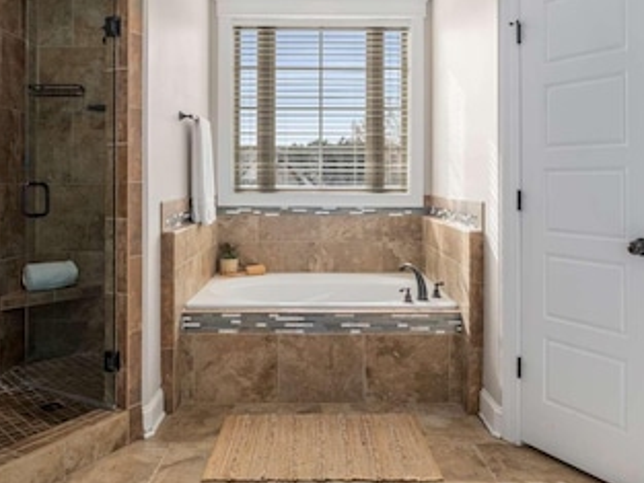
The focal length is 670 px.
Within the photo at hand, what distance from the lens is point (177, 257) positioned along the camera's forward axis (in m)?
3.51

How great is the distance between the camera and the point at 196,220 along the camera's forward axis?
3.85m

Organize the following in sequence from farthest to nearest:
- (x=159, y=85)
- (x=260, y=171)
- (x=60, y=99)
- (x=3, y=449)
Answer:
(x=260, y=171)
(x=60, y=99)
(x=159, y=85)
(x=3, y=449)

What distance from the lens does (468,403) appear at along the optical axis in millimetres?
3465

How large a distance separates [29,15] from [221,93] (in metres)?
1.36

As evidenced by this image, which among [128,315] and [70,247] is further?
[70,247]

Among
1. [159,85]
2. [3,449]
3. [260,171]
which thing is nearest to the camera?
[3,449]

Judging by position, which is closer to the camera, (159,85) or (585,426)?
(585,426)

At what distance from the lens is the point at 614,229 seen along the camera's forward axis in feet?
8.43

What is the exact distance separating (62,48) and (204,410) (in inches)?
87.6

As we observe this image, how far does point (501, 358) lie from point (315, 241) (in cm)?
188

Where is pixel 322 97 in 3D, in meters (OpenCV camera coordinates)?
(0.00, -1.05, 4.74)

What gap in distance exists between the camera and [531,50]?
2823 mm

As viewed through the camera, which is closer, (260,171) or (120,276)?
(120,276)

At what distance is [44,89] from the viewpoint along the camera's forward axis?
3837 millimetres

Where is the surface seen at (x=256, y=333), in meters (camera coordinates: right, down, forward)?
(-0.35, 0.48, 3.59)

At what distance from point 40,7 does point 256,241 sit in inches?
80.2

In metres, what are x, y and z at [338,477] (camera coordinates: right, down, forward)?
(0.07, 0.94, 2.80)

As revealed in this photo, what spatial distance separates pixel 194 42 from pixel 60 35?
2.56 feet

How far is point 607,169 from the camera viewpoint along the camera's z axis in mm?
2564

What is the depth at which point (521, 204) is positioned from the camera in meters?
2.96

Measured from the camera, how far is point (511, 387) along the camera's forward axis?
310 centimetres

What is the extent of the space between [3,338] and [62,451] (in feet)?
4.01
